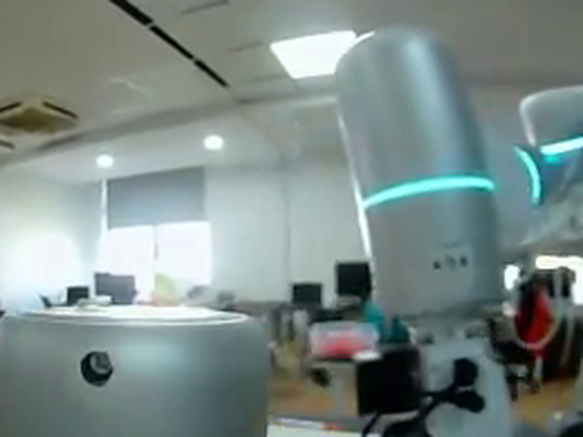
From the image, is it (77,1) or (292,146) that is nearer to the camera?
(77,1)

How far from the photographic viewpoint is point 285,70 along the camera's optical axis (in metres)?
3.718

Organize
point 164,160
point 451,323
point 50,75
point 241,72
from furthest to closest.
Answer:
1. point 164,160
2. point 241,72
3. point 50,75
4. point 451,323

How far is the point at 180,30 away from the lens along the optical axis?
115.14 inches

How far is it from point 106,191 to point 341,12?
13.451ft

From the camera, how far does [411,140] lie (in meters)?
0.293

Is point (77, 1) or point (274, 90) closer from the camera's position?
point (77, 1)

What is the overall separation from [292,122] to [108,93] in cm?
178.8

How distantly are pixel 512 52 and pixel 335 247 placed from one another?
2.953 metres

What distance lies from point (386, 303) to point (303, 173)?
17.229 ft

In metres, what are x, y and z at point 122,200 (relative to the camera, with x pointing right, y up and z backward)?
(-2.117, 0.249, -5.736)

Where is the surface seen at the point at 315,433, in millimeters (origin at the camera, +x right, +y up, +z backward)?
(54, -342, -723)

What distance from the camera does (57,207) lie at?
5.613 meters

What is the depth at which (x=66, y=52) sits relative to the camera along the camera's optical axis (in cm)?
294.2

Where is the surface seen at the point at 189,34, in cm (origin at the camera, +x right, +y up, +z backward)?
(-60.8, 125.3, -300.5)

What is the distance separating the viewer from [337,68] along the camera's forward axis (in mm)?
337

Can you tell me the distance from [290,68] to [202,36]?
0.761 metres

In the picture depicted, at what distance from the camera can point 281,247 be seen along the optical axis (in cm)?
545.8

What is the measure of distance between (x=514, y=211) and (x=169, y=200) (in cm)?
555.5

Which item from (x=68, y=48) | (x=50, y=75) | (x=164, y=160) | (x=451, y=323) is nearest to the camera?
(x=451, y=323)

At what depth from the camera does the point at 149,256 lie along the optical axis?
5587 millimetres

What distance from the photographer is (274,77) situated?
3832 millimetres

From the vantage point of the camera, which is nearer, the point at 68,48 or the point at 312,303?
the point at 68,48
